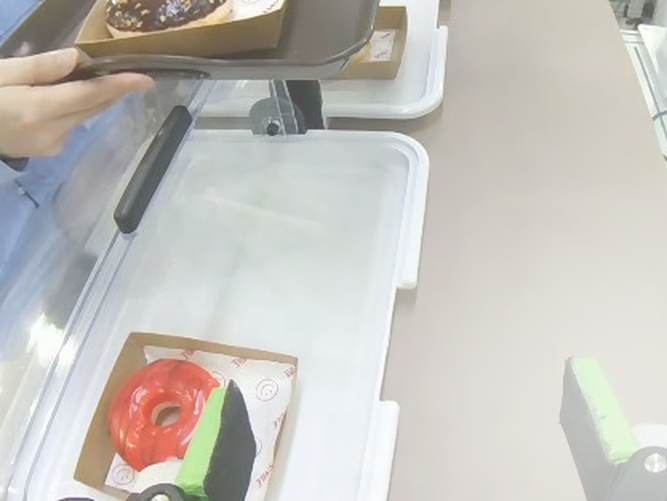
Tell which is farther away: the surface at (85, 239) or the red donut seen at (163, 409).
surface at (85, 239)
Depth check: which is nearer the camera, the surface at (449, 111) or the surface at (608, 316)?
surface at (608, 316)
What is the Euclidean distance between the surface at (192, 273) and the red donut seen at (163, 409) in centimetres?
13
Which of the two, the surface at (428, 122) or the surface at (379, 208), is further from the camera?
surface at (428, 122)
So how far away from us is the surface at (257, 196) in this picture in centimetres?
55
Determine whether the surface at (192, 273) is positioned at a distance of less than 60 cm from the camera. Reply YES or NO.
YES
